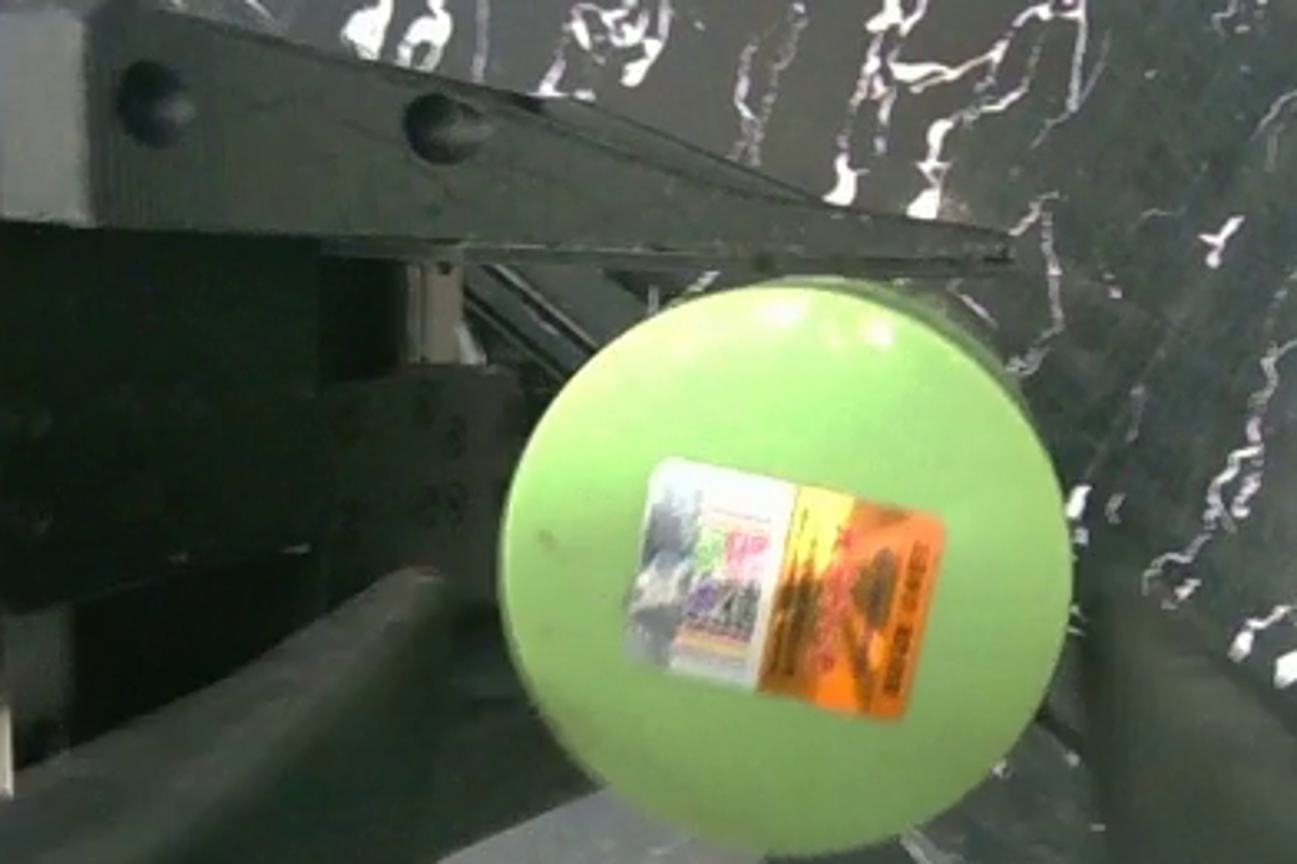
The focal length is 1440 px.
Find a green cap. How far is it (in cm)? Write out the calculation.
Position in the image: (782, 580)
Endpoints: (501, 567), (1070, 567)
Size in the image = 1070 - 501 = 569 px
Actual size ≈ 5.0 cm
Distance from the camera = focal length * actual size / size in the image = 1440 * 5.0 / 569 = 12.7 cm
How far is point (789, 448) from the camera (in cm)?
12.1
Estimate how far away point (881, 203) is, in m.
0.489
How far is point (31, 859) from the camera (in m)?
0.076
